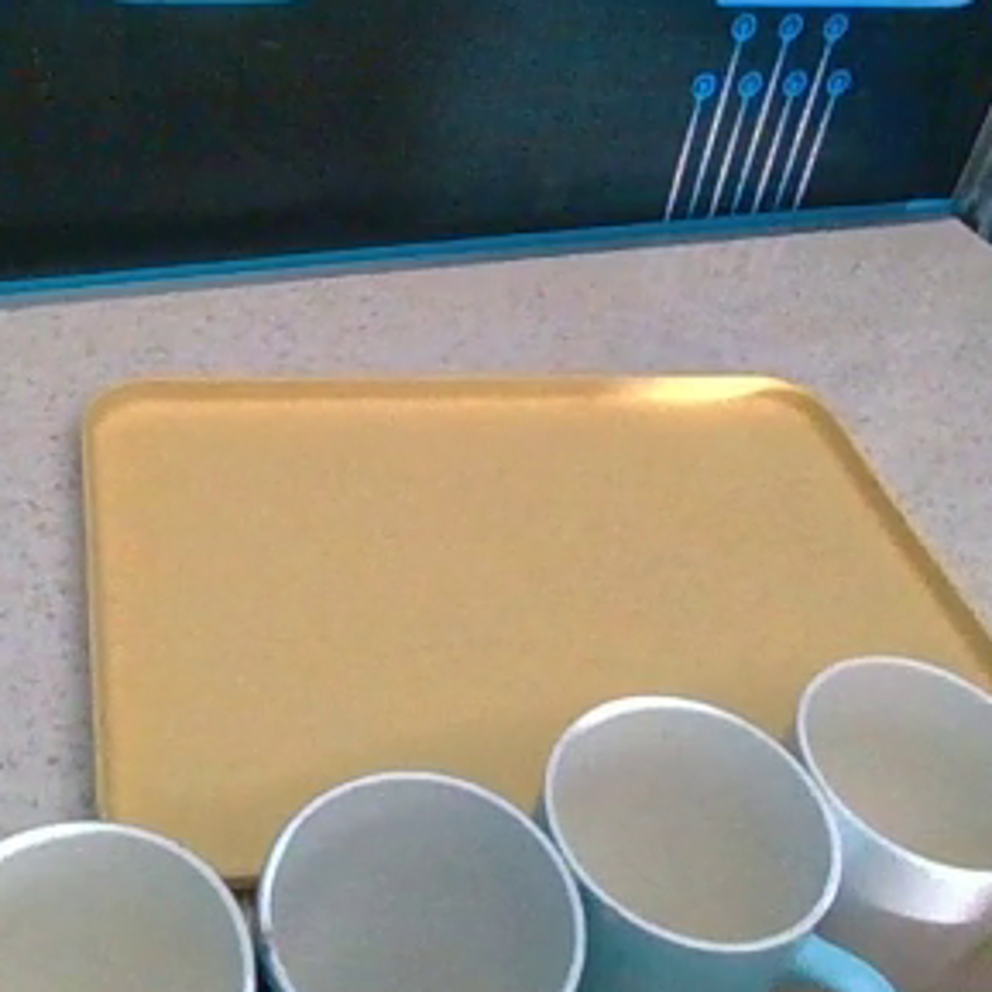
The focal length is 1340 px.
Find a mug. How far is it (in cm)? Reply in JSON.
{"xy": [420, 921], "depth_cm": 37.8}
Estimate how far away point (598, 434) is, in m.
0.666
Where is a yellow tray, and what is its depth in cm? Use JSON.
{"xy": [351, 578], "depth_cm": 55.7}
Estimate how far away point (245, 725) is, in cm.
48.6
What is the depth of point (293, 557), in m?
0.561
